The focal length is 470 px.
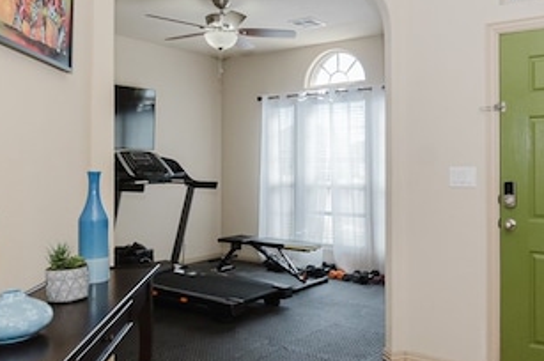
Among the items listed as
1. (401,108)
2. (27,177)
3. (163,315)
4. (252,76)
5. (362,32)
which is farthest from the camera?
(252,76)

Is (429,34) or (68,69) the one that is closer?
(68,69)

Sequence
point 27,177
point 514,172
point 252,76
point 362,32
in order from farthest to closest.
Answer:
point 252,76 > point 362,32 > point 514,172 > point 27,177

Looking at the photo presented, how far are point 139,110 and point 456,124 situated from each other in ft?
14.5

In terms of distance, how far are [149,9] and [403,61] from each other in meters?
3.27

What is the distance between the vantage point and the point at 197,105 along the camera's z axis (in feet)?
23.3

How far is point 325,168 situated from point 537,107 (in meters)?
3.80

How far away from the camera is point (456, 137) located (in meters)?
2.78

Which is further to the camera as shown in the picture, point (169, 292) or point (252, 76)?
point (252, 76)

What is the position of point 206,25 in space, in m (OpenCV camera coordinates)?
(-0.57, -1.51, 4.94)

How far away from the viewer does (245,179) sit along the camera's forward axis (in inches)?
279

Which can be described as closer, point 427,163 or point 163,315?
point 427,163

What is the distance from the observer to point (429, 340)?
9.46 feet

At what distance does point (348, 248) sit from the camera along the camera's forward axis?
5.90 meters

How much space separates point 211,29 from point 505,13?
115 inches

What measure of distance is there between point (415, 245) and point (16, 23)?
2304 millimetres

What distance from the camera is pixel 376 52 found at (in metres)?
5.73

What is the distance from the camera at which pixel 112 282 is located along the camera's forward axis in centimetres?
204

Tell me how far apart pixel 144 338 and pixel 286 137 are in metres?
4.57

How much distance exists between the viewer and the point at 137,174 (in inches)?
193

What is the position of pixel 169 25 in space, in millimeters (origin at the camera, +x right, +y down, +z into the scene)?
(-1086, -1764, 5891)

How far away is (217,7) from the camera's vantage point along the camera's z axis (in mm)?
5063

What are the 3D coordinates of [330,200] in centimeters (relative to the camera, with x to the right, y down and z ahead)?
(80, 27, 611)
